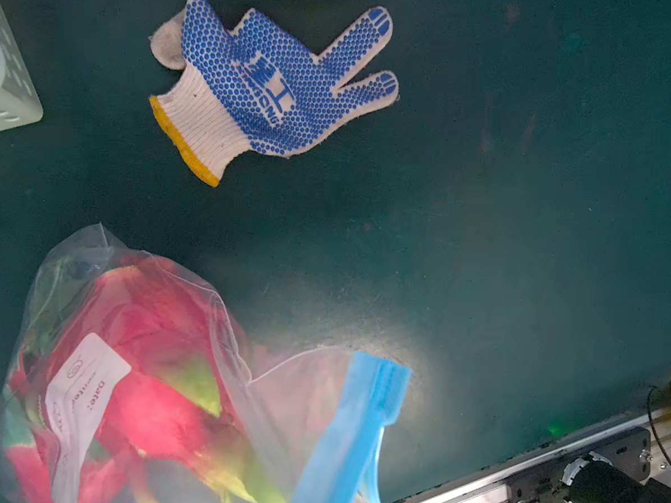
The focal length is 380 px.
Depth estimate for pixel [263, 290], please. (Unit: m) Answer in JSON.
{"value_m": 0.342}
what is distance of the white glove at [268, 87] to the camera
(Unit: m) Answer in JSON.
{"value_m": 0.305}
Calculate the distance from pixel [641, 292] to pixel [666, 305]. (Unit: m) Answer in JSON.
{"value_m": 0.044}
